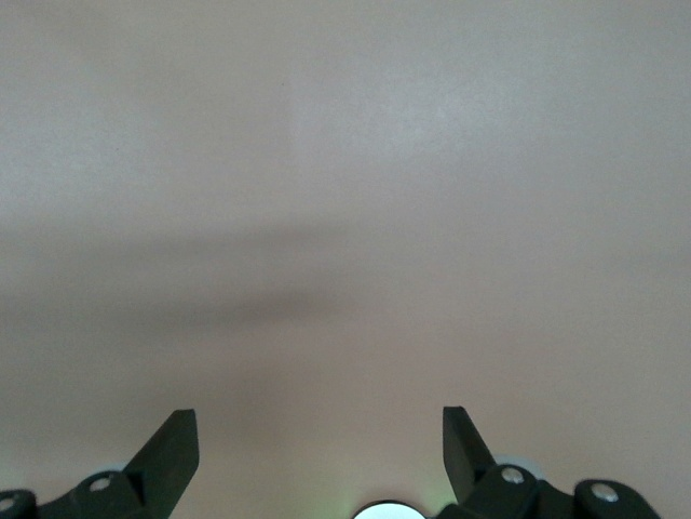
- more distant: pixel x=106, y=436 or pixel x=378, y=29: pixel x=106, y=436
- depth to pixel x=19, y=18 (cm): 54.0
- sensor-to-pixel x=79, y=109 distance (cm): 56.4
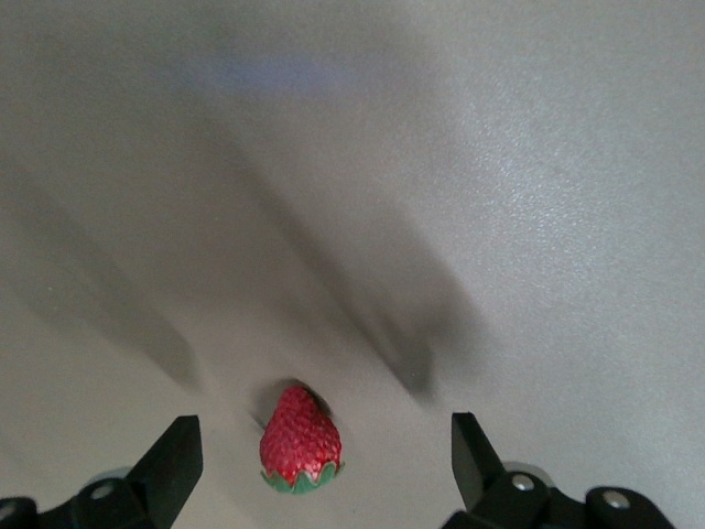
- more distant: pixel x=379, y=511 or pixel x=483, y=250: pixel x=379, y=511
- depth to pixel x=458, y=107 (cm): 12.7
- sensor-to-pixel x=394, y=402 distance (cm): 16.5
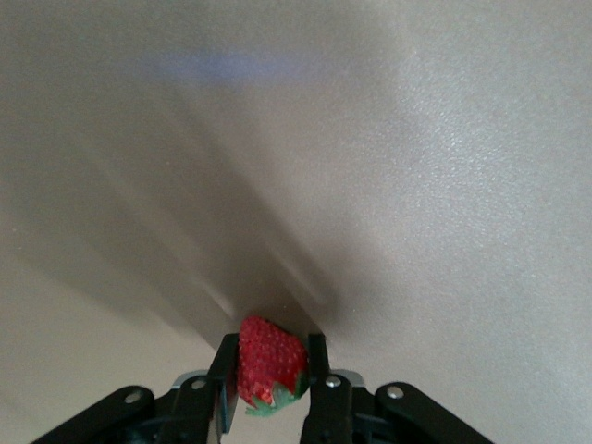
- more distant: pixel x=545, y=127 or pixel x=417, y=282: pixel x=417, y=282
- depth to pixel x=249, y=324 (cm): 14.5
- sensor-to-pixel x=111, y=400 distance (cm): 10.8
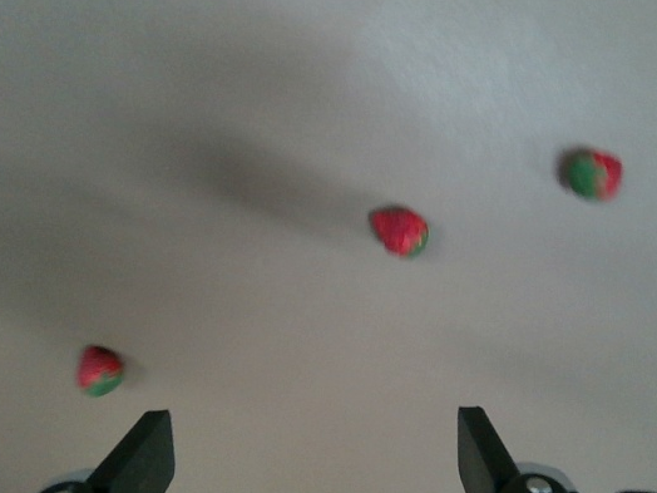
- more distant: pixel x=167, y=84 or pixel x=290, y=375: pixel x=290, y=375
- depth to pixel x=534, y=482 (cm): 10.3
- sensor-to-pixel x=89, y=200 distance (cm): 33.9
